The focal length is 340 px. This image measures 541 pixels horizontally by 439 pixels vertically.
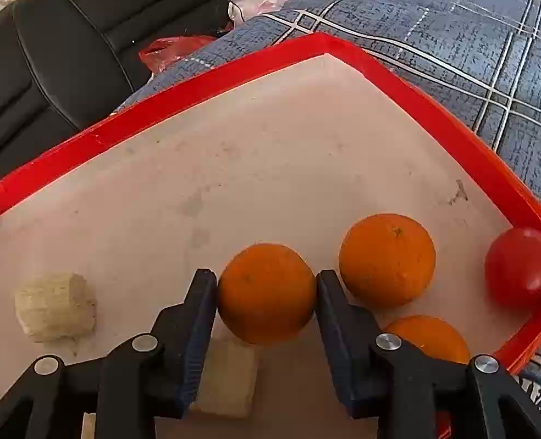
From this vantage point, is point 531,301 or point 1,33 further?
point 1,33

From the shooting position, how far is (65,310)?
0.398 ft

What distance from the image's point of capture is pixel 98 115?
730 mm

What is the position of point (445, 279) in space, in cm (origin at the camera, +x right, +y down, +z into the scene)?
(7.1, 2.6, 12.5)

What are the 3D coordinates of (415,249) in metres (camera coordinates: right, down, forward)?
(0.049, 0.011, 0.108)

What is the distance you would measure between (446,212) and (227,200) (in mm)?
104

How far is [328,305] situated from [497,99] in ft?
0.59

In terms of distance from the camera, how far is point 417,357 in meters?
0.07

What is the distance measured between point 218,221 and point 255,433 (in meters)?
0.10

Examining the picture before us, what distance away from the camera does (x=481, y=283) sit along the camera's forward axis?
11.9cm

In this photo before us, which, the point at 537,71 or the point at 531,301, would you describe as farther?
the point at 537,71

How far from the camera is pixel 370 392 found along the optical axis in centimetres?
7.0

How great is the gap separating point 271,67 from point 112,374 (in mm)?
189

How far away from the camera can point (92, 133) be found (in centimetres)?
17.5

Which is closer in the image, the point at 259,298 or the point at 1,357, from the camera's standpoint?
the point at 259,298

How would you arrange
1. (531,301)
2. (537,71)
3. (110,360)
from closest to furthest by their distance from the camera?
1. (110,360)
2. (531,301)
3. (537,71)

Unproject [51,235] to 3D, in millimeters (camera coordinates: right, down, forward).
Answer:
(-128, 12, 170)

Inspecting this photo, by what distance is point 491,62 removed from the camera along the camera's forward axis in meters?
0.18

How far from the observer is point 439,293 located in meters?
0.12

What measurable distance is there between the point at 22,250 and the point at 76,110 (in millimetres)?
680

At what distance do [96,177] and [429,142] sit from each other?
0.19 m

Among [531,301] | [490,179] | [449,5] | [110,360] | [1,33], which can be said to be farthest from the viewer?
[1,33]

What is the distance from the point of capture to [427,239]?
111 millimetres
